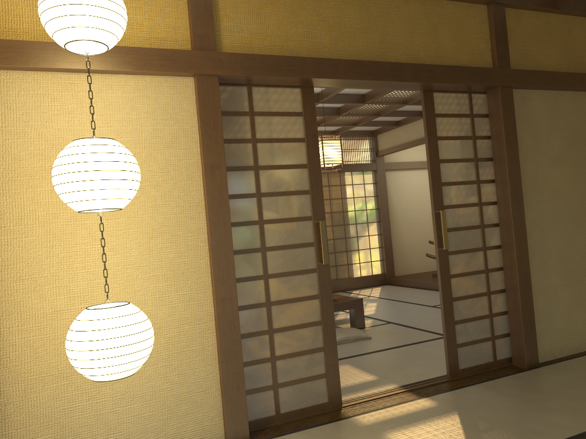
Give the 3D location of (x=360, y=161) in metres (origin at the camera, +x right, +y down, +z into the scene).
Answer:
(1.30, -1.12, 9.76)

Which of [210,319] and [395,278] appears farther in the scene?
[395,278]

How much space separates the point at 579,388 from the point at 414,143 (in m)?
5.86

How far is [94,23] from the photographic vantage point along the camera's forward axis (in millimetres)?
2098

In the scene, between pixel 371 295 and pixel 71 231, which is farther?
pixel 371 295

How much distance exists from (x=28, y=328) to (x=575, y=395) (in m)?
3.34

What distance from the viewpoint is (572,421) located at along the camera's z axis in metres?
2.92

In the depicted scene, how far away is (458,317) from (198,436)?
214 centimetres

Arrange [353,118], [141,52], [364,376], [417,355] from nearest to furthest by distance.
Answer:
[141,52]
[364,376]
[417,355]
[353,118]

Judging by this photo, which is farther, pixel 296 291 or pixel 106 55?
pixel 296 291

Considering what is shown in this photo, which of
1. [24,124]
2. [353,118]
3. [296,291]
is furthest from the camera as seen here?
[353,118]

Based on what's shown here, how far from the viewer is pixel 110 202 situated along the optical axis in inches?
83.3

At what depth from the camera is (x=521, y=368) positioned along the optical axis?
3999mm

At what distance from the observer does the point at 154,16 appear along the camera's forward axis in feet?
9.87

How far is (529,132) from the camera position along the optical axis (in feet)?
13.7

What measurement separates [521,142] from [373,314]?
11.1 ft

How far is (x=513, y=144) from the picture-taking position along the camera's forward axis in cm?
403

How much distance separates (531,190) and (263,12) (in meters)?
2.55

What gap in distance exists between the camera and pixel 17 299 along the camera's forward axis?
2.65 metres

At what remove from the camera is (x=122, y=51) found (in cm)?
286

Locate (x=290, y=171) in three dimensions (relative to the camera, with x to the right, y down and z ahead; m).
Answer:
(-0.01, -0.33, 3.45)

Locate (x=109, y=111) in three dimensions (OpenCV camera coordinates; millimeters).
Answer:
(-1044, -615, 2879)

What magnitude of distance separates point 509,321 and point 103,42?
357 centimetres
